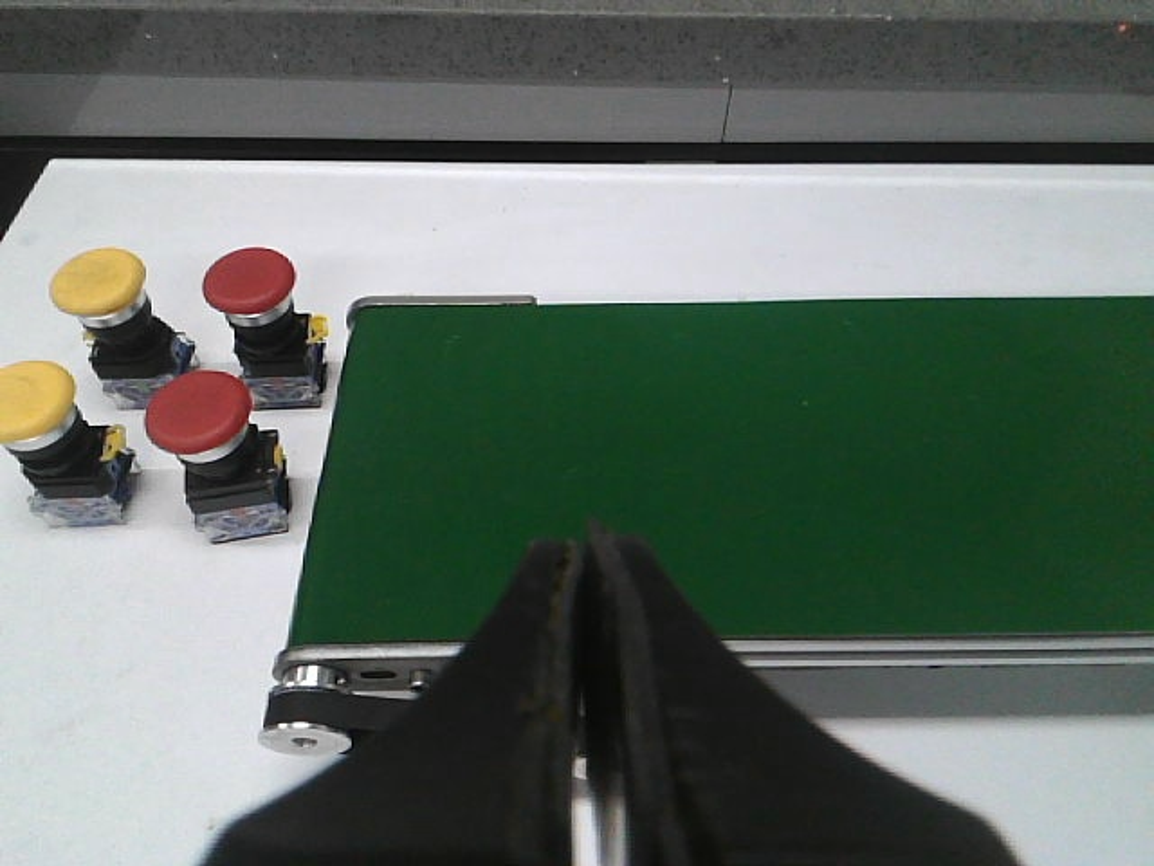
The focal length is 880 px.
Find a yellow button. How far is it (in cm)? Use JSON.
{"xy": [101, 280], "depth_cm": 37.2}
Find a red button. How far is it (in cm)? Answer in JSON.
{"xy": [249, 280], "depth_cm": 37.3}
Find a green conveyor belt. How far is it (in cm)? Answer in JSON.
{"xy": [839, 468], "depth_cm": 32.2}
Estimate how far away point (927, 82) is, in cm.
49.8
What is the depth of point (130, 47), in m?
0.488
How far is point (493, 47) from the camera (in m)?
0.483
